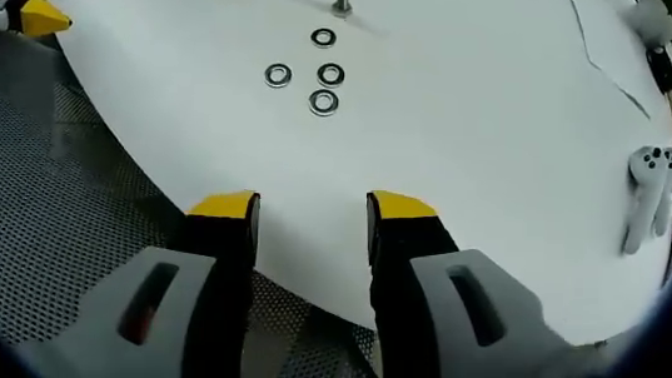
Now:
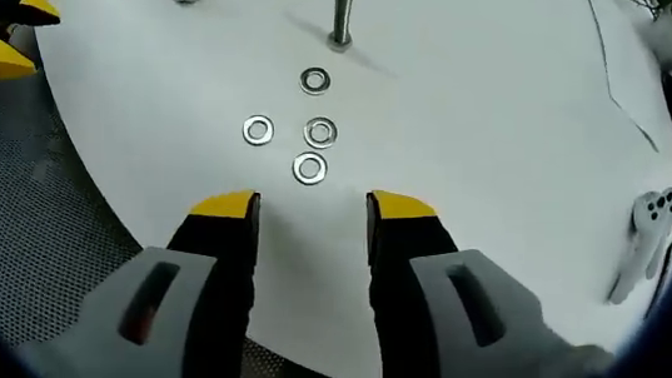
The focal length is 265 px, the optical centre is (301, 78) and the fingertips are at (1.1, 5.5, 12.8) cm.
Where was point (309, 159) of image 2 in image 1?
[322, 95]
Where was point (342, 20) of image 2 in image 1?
out of view
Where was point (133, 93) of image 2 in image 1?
[159, 59]
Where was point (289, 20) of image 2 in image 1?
out of view
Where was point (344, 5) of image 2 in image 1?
out of view
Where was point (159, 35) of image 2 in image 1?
[184, 13]
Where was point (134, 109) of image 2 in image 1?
[161, 72]
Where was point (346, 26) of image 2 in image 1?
out of view
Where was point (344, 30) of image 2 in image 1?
out of view
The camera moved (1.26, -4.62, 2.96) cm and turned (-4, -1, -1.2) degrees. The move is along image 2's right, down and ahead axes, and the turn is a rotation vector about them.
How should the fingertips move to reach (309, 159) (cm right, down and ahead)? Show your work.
Match in image 1: (322, 95)
Lens distortion: small
Corrected for the turn = (322, 95) rotated by (4, 1, 1.2) degrees = (326, 77)
Shift in y = 77 - 159 = -82 px
Pixels from centre = 77 - 78 = -1 px
Depth = (focal length · move down - pixels from centre · move ahead) / shift = (265 · (-4.62) - (-1) · 2.96) / (-82) = (-1224.3 - (-2.96)) / (-82) = -1221.34 / (-82) = 14.9 cm
Right of the camera ≈ 0.4 cm
Down from the camera ≈ 4.8 cm
Offset = (right, down, depth) - fingertips = (0.4, 4.8, 14.9) - (1.1, 5.5, 12.8) = (-0.7, -0.7, 2.1) cm
Would closing now pinch that exact spot? no
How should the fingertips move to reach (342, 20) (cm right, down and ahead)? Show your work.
Match in image 1: out of view, so can't triangulate
Estimated depth ≈ 15.9 cm
Right of the camera = (x - centre x) · depth / focal length = (342 - 301) · 15.9 / 265 = 2.5 cm
Down from the camera = (y - centre y) · depth / focal length = (20 - 78) · 15.9 / 265 = -3.5 cm
Offset = (right, down, depth) - fingertips = (2.5, -3.5, 15.9) - (1.1, 5.5, 12.8) = (1.4, -9.0, 3.1) cm
Would closing now pinch that exact spot? no
